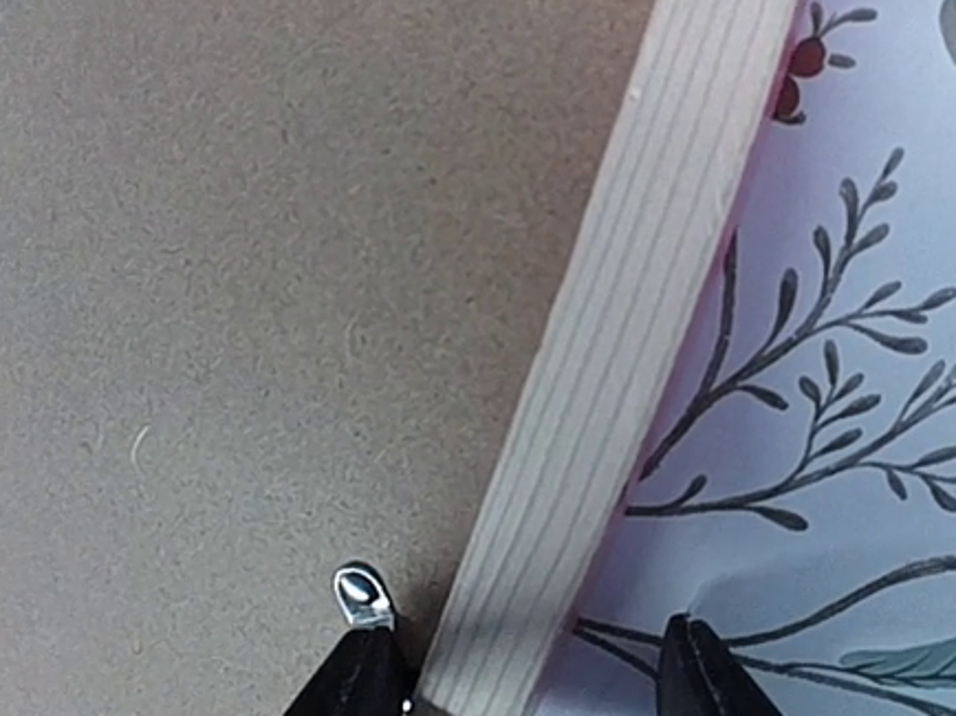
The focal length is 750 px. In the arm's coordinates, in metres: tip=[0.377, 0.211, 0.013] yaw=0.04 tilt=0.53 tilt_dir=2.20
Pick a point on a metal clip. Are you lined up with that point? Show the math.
Metal clip: at (362, 595)
Where the gripper would land: (527, 660)
Gap right in the picture ≈ -0.026 m
Gap up in the picture ≈ 0.006 m
Picture right, in the arm's axes = (cos(yaw), sin(yaw)) = (cos(0.04), sin(0.04)) = (0.999, 0.040)
Picture up, in the arm's axes = (-sin(yaw), cos(yaw)) = (-0.040, 0.999)
Move = gap right × picture right + gap up × picture up = -0.026 × (0.999, 0.040) + 0.006 × (-0.040, 0.999) = (-0.026, 0.005) m
New position = tip + move = (0.377, 0.211) + (-0.026, 0.005) = (0.351, 0.216) m
Distance to move = √((-0.026)² + 0.005²) = 0.026 m
Lined up (within 0.02 m)? 0.026 ≥ 0.02, so no
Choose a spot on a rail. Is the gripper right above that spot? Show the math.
Rail: at (668, 192)
Where the gripper would land: (527, 660)
Gap right in the picture ≈ 0.020 m
Gap up in the picture ≈ 0.062 m
Picture right, in the arm's axes = (cos(yaw), sin(yaw)) = (cos(0.04), sin(0.04)) = (0.999, 0.040)
Picture up, in the arm's axes = (-sin(yaw), cos(yaw)) = (-0.040, 0.999)
Move = gap right × picture right + gap up × picture up = 0.020 × (0.999, 0.040) + 0.062 × (-0.040, 0.999) = (0.018, 0.063) m
New position = tip + move = (0.377, 0.211) + (0.018, 0.063) = (0.395, 0.274) m
Distance to move = √(0.018² + 0.063²) = 0.066 m
Lined up (within 0.02 m)? 0.066 ≥ 0.02, so no
